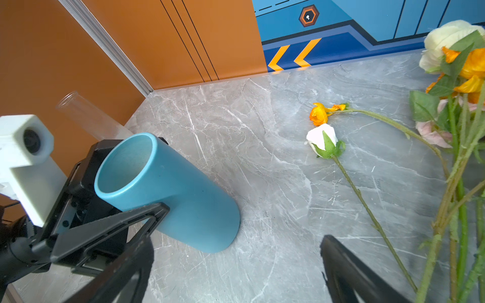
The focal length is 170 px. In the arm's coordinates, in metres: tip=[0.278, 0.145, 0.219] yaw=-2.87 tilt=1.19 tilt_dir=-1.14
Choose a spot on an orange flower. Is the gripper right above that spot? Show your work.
Orange flower: pixel (319, 115)
Spot straight below the gripper: (287, 275)
Error right in the image ≈ 0.116 m
Error up in the image ≈ 0.243 m
Image right, in the arm's axes = (cos(yaw), sin(yaw)) = (cos(-2.87), sin(-2.87)) = (-0.963, -0.268)
Image up, in the arm's axes = (-sin(yaw), cos(yaw)) = (0.268, -0.963)
Move = error right × image right + error up × image up = 0.116 × (-0.963, -0.268) + 0.243 × (0.268, -0.963) = (-0.047, -0.265) m
New position = tip + move = (0.278, 0.145) + (-0.047, -0.265) = (0.231, -0.120) m
Distance to move = √((-0.047)² + (-0.265)²) = 0.269 m
Lined up (within 0.02 m)? 0.269 ≥ 0.02, so no
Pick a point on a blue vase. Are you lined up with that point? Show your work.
Blue vase: pixel (144, 175)
Spot straight below the gripper: (287, 275)
Error right in the image ≈ -0.083 m
Error up in the image ≈ 0.056 m
Image right, in the arm's axes = (cos(yaw), sin(yaw)) = (cos(-2.87), sin(-2.87)) = (-0.963, -0.268)
Image up, in the arm's axes = (-sin(yaw), cos(yaw)) = (0.268, -0.963)
Move = error right × image right + error up × image up = -0.083 × (-0.963, -0.268) + 0.056 × (0.268, -0.963) = (0.095, -0.032) m
New position = tip + move = (0.278, 0.145) + (0.095, -0.032) = (0.373, 0.113) m
Distance to move = √(0.095² + (-0.032)²) = 0.100 m
Lined up (within 0.02 m)? 0.100 ≥ 0.02, so no
